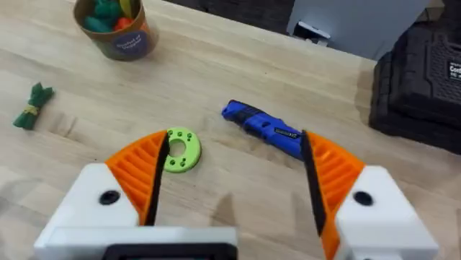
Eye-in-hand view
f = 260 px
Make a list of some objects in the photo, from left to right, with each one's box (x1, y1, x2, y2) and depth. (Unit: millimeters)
1. teal toy vegetable: [13, 82, 54, 130], 541 mm
2. brown bucket: [73, 0, 158, 61], 561 mm
3. teal toy vegetable: [84, 17, 112, 32], 540 mm
4. orange toy vegetable: [113, 17, 133, 31], 569 mm
5. green ring: [164, 127, 201, 173], 493 mm
6. black plastic case: [369, 52, 461, 154], 503 mm
7. black plastic case: [389, 27, 461, 129], 444 mm

